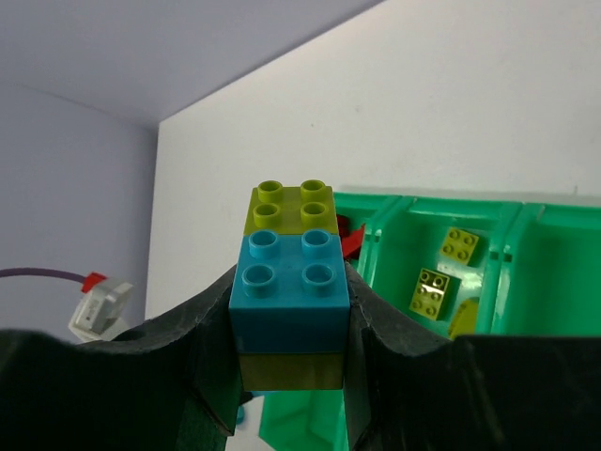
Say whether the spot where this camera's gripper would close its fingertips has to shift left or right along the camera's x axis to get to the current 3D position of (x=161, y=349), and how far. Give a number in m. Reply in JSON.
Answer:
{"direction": "left", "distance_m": 0.019}

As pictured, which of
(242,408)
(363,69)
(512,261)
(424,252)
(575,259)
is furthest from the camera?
(242,408)

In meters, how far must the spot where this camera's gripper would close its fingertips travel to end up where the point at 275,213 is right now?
0.03

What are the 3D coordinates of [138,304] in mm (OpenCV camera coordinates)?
(-402, 192, 868)

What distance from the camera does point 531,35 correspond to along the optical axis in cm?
37.3

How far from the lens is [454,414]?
0.116 ft

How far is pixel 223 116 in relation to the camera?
71.9 centimetres

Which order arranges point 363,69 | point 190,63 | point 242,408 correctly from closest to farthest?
point 363,69
point 242,408
point 190,63

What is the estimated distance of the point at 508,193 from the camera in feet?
1.21

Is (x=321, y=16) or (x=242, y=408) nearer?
(x=321, y=16)

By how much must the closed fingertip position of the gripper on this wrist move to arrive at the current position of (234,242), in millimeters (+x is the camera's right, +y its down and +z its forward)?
(-125, 15, 502)

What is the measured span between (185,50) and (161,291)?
1.604ft

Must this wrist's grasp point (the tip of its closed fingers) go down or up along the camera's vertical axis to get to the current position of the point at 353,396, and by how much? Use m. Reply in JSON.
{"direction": "down", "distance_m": 0.024}

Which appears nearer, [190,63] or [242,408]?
[242,408]

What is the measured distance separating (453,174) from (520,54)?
0.14 m

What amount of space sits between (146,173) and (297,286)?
924 mm

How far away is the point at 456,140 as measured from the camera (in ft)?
1.35

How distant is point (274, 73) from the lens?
634 millimetres

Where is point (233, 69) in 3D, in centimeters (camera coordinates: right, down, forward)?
(-13.9, -28.8, 68.5)

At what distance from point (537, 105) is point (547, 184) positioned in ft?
0.27

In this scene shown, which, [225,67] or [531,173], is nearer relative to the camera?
[531,173]

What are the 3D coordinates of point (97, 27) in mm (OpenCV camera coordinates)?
(-337, -314, 582)

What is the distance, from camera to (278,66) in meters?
0.63

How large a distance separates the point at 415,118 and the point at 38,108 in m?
0.77

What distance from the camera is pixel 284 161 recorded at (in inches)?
23.32

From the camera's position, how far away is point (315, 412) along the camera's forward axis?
1.602 ft

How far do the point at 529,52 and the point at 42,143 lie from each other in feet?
2.86
